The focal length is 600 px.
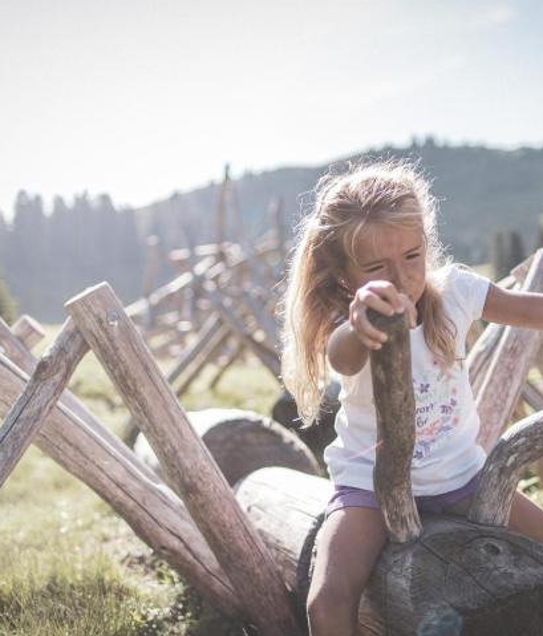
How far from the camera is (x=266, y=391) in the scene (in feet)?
28.1

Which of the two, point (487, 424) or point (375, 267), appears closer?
point (375, 267)

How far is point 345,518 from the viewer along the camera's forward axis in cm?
199

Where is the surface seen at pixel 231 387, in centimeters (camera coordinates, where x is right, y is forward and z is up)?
(-61, 925, -107)

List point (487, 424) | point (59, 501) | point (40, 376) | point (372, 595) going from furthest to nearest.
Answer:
1. point (59, 501)
2. point (487, 424)
3. point (40, 376)
4. point (372, 595)

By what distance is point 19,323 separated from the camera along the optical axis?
4.16 m

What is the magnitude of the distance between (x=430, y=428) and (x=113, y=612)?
178 centimetres

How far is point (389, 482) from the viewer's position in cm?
174

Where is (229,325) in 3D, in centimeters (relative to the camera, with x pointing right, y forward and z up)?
(-62, 885, -12)

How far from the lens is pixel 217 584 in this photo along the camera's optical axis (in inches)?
103

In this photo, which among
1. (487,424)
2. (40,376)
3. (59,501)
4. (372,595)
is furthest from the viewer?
(59,501)

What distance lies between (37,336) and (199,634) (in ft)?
7.33

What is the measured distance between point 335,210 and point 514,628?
4.56 feet

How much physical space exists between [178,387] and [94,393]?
1.87m

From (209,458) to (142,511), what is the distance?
0.44 metres

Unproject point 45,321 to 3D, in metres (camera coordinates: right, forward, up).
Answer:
(-27.07, 73.22, -0.50)

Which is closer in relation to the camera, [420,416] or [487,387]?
[420,416]

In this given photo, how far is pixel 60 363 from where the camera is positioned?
7.72ft

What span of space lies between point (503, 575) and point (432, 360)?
2.42 ft

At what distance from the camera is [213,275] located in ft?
39.4

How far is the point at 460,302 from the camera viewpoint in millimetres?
2207

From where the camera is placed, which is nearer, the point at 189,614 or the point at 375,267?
the point at 375,267

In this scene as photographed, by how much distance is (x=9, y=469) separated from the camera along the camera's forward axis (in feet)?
7.41
